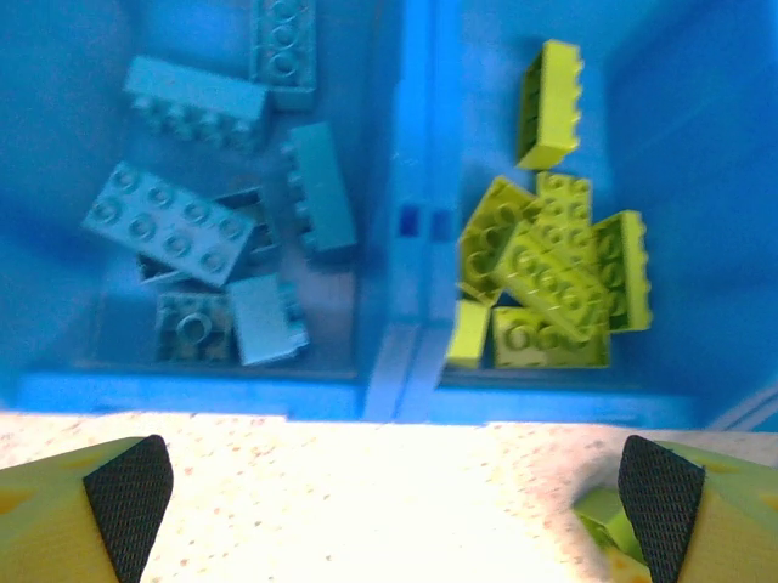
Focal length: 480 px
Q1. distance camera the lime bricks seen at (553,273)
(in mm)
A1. 242

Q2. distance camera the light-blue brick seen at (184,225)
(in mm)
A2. 198

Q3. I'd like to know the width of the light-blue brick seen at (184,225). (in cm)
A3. 3.1

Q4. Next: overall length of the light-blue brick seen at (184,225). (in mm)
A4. 63

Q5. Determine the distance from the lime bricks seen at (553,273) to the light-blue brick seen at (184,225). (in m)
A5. 0.177

